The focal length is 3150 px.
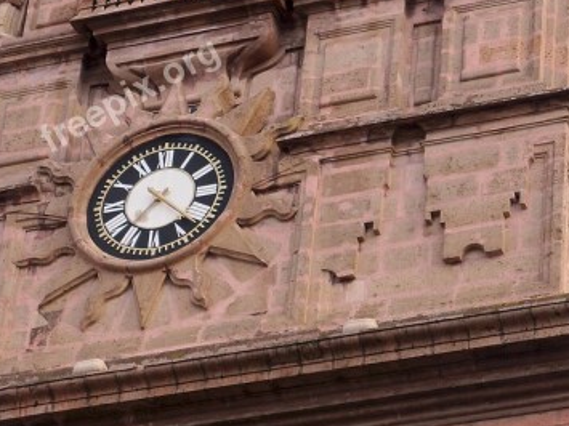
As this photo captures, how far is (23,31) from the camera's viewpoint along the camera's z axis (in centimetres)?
3563

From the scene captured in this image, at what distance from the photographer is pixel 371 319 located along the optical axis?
3038 centimetres

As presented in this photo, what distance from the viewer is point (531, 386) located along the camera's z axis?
29131 millimetres

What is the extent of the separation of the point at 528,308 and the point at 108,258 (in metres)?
5.45

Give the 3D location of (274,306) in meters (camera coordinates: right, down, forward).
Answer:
(-0.10, 0.94, 31.48)

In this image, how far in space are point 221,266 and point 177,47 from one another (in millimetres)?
3235

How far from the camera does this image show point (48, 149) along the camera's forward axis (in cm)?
3405

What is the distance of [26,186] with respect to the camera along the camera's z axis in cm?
3364

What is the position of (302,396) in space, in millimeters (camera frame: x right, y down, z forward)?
(165, 1730, 29774)

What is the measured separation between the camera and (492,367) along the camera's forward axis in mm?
29240

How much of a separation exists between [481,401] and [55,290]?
548 centimetres

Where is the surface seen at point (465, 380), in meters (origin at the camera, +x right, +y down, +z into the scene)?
(1.67, 1.55, 29.28)

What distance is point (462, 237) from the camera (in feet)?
102

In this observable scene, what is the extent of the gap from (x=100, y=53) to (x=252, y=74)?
1940mm

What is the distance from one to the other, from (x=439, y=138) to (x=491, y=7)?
191 cm

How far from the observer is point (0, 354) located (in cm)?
3233

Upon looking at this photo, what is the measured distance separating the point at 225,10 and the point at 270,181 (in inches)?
99.2

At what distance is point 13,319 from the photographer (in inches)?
1286
